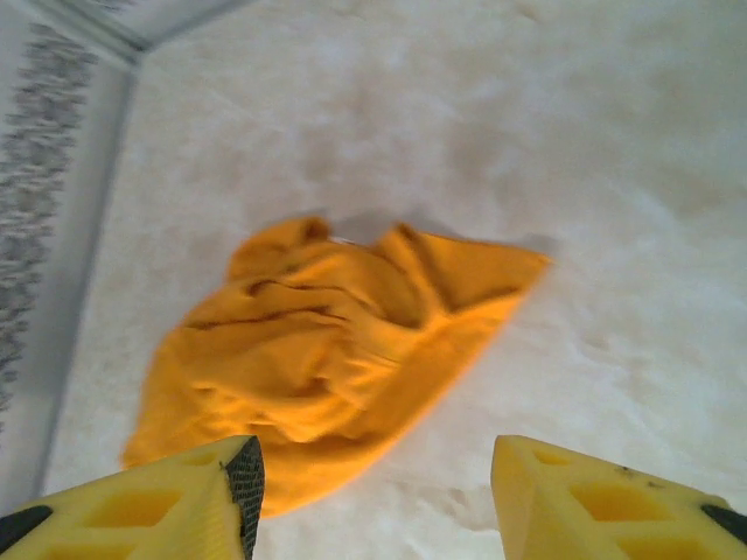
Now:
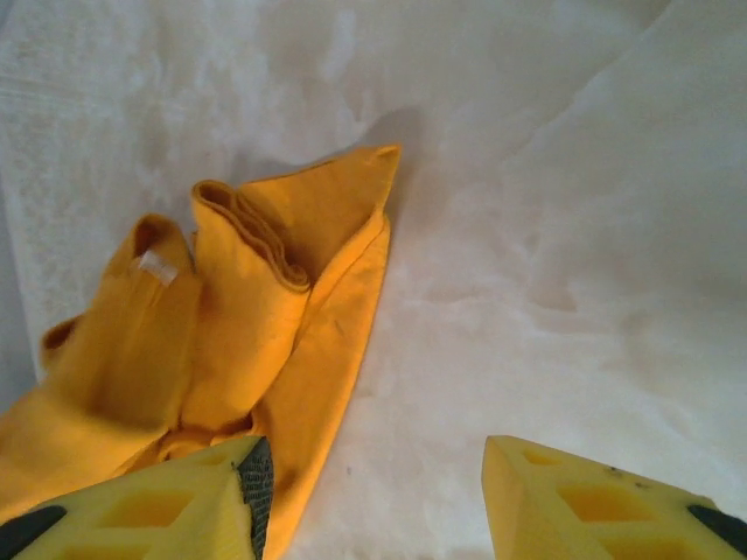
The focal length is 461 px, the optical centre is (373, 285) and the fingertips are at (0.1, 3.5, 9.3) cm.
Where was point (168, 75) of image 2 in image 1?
[354, 127]
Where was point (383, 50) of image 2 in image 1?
[534, 179]
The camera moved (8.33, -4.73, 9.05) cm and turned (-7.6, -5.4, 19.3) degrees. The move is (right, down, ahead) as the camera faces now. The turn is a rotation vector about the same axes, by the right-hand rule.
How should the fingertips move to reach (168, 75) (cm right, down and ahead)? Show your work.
Same point in image 1: (354, 127)
Lens distortion: small
Without the rotation = (354, 127) rotated by (7.6, 5.4, -19.3) degrees = (333, 66)
Parallax in x = 333 - 168 = 165 px
Pixels from centre = 333 - 373 = -40 px
Depth = (focal length * move right - pixels from centre * move ahead) / parallax = (461 * 8.33 - (-40) * 9.05) / 165 = (3840.13 - (-362)) / 165 = 4202.13 / 165 = 25.5 cm
Right of the camera: about -11.5 cm
Down from the camera: about -11.8 cm
From the fingertips = (right, down, depth) - fingertips = (-11.5, -11.8, 25.5) - (0.1, 3.5, 9.3) = (-11.6, -15.3, 16.2) cm
Between the fingers? no
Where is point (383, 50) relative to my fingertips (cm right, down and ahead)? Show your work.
Same point in image 1: (534, 179)
Lens distortion: small
Without the rotation = (534, 179) rotated by (7.6, 5.4, -19.3) degrees = (534, 48)
Parallax in x = 534 - 383 = 151 px
Pixels from centre = 534 - 373 = 161 px
Depth = (focal length * move right - pixels from centre * move ahead) / parallax = (461 * 8.33 - 161 * 9.05) / 151 = (3840.13 - 1457.05) / 151 = 2383.08 / 151 = 15.8 cm
Right of the camera = (x - centre x) * depth / focal length = (383 - 373) * 15.8 / 461 = 0.3 cm
Down from the camera = (y - centre y) * depth / focal length = (50 - 285) * 15.8 / 461 = -8.1 cm
From the fingertips = (right, down, depth) - fingertips = (0.3, -8.1, 15.8) - (0.1, 3.5, 9.3) = (0.2, -11.6, 6.5) cm
Between the fingers? no
